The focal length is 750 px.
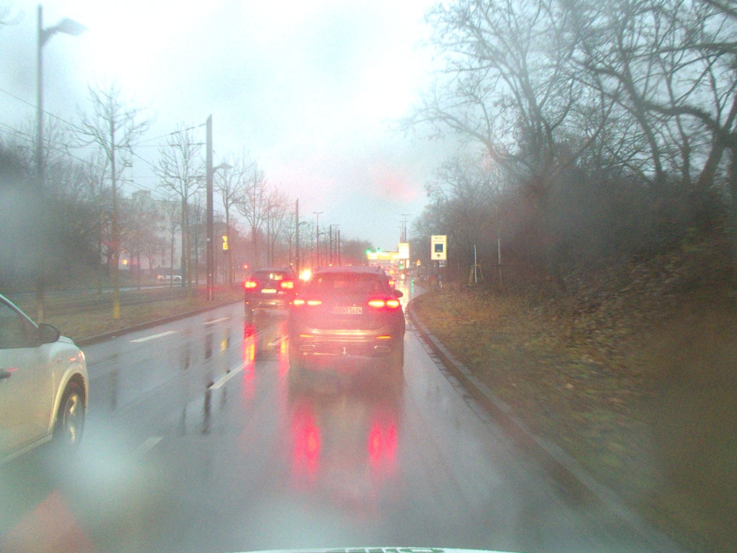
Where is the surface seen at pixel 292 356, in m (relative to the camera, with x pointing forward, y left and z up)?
(10.87, 1.12, -1.12)

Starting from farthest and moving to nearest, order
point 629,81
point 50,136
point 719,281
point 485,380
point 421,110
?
point 50,136 > point 421,110 > point 719,281 > point 629,81 > point 485,380

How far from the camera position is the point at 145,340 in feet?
54.5

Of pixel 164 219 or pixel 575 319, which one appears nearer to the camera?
pixel 575 319

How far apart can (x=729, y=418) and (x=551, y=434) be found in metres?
1.56

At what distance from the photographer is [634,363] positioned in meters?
9.92

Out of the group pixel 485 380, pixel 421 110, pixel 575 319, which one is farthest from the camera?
pixel 421 110

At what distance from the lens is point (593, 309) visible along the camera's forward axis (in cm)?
1678

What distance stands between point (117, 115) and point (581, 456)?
18.2 meters

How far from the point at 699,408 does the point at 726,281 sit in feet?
17.0

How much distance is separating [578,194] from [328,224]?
1857 centimetres

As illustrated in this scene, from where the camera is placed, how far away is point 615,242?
911 inches

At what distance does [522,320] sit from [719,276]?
8421mm

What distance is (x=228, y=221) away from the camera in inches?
1820

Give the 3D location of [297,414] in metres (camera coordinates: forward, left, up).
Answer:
(10.75, 1.02, -1.89)

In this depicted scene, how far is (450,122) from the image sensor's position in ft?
66.4

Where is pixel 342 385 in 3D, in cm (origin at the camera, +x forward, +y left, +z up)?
(1094, 39, -152)

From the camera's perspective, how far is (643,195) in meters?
22.3

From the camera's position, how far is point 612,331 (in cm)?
1359

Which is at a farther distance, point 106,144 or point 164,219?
point 164,219

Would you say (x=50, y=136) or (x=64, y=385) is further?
(x=50, y=136)

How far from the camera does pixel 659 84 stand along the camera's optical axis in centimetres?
1120

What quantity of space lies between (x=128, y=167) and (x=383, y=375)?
13.2 meters
